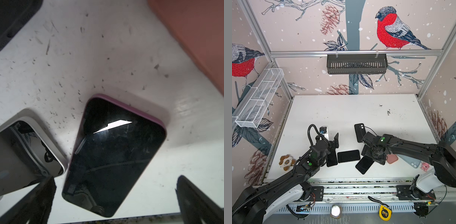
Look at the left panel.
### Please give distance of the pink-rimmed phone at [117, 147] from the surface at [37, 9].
11.9 centimeters

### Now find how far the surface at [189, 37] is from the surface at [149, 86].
3.9 centimeters

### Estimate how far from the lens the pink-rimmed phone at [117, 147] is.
11.7 centimeters

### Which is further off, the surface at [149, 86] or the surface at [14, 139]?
the surface at [14, 139]

